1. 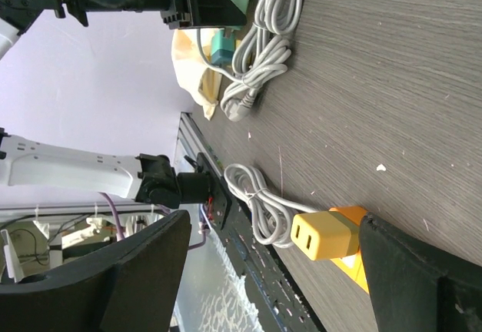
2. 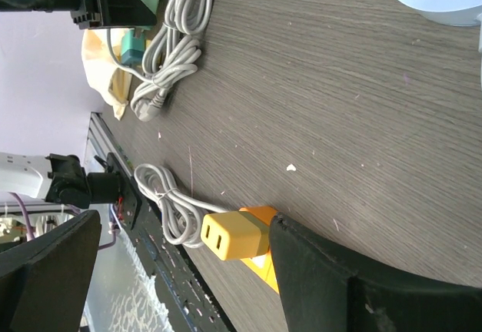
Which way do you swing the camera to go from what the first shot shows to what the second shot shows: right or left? Right.
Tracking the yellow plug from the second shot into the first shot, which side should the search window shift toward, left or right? Right.
